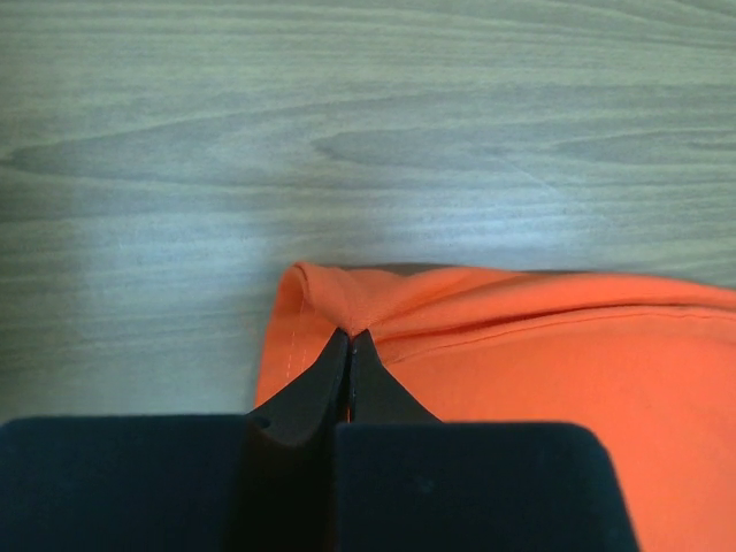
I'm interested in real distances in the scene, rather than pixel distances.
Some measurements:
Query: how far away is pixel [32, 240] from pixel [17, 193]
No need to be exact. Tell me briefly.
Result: About 2 centimetres.
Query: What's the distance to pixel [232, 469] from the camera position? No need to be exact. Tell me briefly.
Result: The camera is 3 centimetres from pixel [232, 469].
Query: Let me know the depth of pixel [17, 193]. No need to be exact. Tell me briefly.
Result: Depth: 17 centimetres.
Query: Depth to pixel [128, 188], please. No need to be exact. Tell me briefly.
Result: Looks like 18 centimetres.
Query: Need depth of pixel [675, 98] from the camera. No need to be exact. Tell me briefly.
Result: I'd say 22 centimetres.
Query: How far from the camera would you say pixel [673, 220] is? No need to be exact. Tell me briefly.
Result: Roughly 23 centimetres from the viewpoint.
